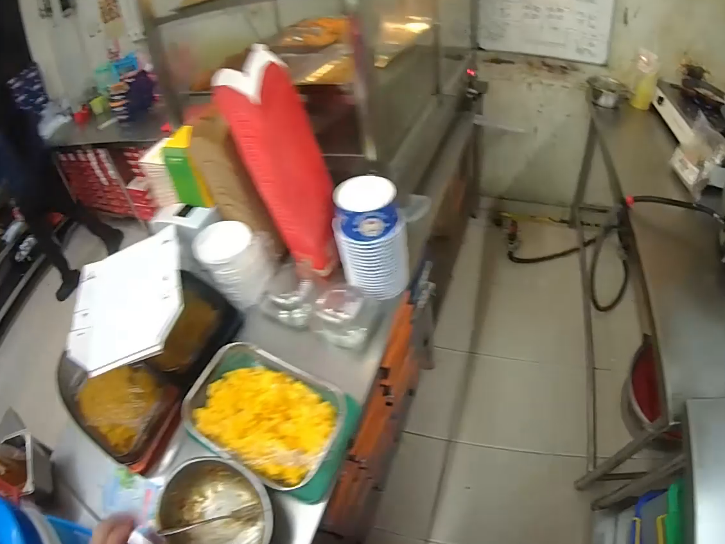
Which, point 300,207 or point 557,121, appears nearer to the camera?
point 300,207

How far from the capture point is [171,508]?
22.14 inches

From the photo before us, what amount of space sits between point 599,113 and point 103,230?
9.654 ft

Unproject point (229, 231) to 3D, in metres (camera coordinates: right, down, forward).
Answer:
(-0.288, -0.081, 0.815)

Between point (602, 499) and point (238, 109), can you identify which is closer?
point (238, 109)

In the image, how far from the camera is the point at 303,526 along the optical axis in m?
0.552

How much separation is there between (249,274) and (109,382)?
1.367ft

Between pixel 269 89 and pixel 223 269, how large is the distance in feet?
1.285

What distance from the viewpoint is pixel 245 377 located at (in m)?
0.713

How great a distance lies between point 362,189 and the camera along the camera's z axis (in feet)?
2.306

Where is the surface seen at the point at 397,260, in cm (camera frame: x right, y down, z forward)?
(7.0, -2.3, 80.1)

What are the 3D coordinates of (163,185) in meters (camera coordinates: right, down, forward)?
(-0.501, -0.196, 0.878)

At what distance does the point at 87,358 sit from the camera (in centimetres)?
60.5

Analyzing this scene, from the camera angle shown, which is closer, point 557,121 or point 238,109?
point 238,109

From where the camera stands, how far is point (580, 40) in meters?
1.225

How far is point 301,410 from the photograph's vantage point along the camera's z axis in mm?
671

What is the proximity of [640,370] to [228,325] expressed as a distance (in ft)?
4.374

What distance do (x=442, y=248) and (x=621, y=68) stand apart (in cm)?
112.5

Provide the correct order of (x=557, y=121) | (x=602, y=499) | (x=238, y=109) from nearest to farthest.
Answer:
(x=238, y=109) < (x=602, y=499) < (x=557, y=121)

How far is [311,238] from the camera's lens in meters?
0.812

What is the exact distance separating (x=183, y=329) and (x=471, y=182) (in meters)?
1.514

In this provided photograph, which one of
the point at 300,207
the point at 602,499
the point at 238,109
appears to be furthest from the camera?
the point at 602,499

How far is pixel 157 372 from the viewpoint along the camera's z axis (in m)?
0.732
